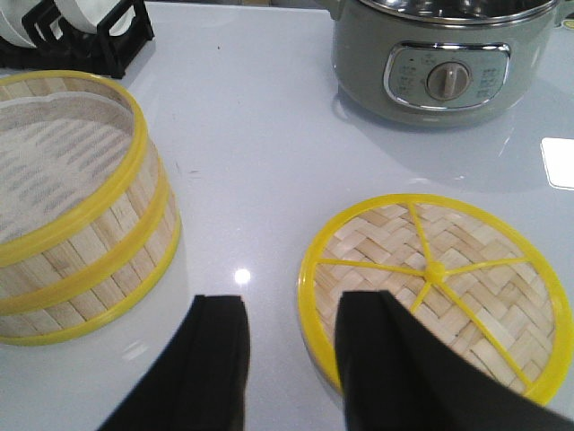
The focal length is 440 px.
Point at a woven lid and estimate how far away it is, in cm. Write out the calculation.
Location: (465, 273)
Edge pixels: (299, 283), (566, 305)
Apparent span = √((566 − 299)² + (305 − 283)²) = 268 px
Actual span ≈ 21.6 cm
Depth = focal length × actual span / apparent span = 440 × 21.6 / 268 = 35.5 cm
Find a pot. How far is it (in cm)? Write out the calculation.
Location: (421, 62)
Edge pixels: (333, 63), (538, 63)
Apparent span = 538 − 333 = 205 px
Actual span ≈ 22.3 cm
Depth = focal length × actual span / apparent span = 440 × 22.3 / 205 = 47.9 cm
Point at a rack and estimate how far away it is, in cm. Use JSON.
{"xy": [100, 53], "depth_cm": 62.6}
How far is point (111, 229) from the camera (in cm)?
33.3
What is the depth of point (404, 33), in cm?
43.5
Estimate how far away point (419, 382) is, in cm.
7.4
